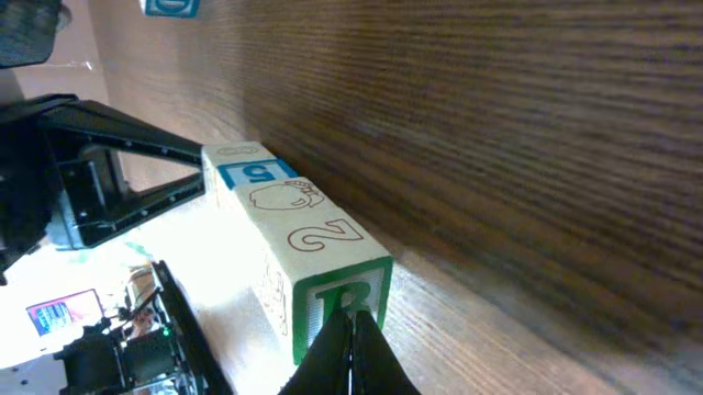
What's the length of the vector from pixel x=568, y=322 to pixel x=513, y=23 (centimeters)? 6.7
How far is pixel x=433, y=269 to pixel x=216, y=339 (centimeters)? 37.6
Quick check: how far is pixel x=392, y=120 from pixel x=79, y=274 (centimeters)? 295.6
